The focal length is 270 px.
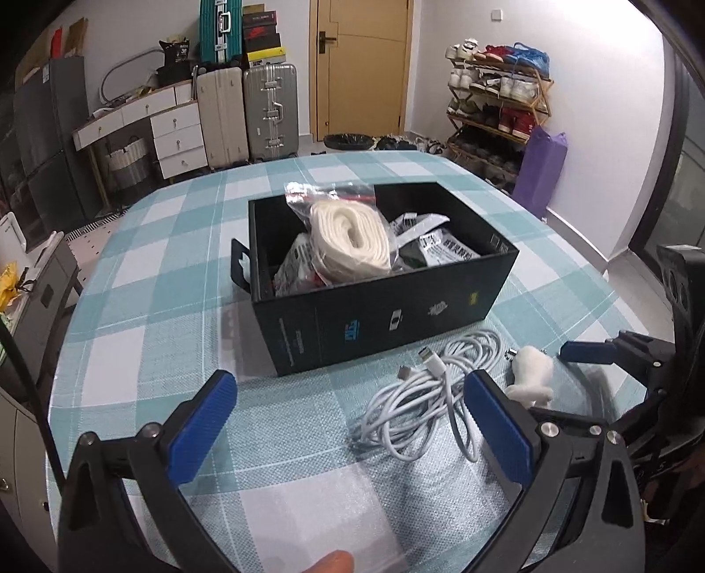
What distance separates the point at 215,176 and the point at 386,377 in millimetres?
483

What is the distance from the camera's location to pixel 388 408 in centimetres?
12.5

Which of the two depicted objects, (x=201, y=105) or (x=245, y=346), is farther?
(x=201, y=105)

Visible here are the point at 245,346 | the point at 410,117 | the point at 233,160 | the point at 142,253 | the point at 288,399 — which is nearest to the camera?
the point at 288,399

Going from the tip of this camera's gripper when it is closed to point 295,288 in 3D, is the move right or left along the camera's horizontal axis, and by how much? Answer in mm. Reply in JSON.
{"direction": "left", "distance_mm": 36}

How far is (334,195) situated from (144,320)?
0.21 meters

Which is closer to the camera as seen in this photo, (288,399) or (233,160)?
(288,399)

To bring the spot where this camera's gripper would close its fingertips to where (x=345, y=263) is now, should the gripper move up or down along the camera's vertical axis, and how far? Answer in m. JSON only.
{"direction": "up", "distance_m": 0.052}

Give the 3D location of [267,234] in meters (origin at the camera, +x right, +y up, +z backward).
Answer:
(-0.074, 0.051, -0.227)

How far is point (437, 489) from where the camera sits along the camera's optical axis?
121 millimetres

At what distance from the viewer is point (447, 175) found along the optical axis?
0.47 m

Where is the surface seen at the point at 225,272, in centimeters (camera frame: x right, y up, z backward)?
(-12.4, 2.0, -24.7)

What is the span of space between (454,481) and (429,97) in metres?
2.61

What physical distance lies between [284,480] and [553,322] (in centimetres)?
26.7

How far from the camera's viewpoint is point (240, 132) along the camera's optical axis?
145.1 cm

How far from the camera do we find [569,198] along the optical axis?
3.546ft

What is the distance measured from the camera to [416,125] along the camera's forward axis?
219.5 centimetres

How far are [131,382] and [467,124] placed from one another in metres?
2.02

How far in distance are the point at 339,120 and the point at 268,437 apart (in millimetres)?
2519

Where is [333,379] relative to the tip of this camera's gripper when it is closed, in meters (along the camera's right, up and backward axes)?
(-0.012, -0.023, -0.044)

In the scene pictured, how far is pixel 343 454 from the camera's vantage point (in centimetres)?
13.8

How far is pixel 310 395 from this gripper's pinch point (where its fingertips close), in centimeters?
5.4

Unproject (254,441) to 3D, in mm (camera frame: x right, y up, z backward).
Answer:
(-59, -90, -140)

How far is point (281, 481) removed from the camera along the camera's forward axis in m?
0.12

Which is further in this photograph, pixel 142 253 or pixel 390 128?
pixel 390 128

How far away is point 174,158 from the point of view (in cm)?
136.7

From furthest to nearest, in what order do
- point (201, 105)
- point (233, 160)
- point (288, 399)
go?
point (233, 160) → point (201, 105) → point (288, 399)
